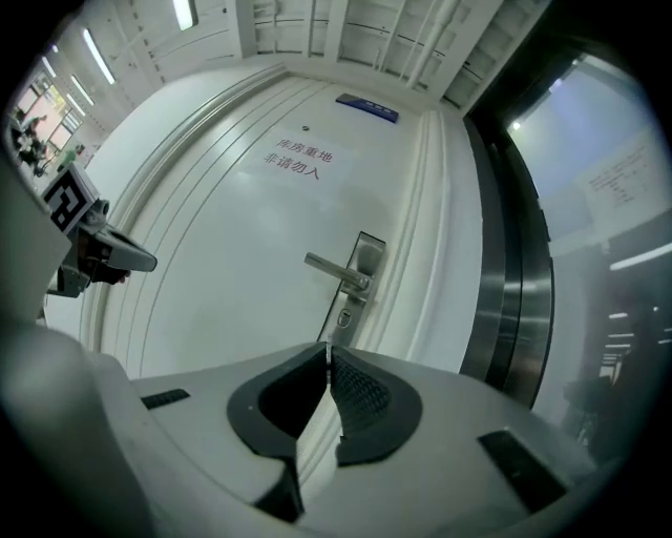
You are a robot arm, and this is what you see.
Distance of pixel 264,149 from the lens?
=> 40.2 cm
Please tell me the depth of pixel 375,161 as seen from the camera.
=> 44.4 cm
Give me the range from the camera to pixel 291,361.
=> 7.5 cm
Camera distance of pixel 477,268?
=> 37.6 cm
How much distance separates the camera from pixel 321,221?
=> 37.6 cm
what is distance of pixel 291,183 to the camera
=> 38.7 cm
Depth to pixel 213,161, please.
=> 37.5 cm
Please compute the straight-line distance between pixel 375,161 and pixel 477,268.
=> 45.5 cm
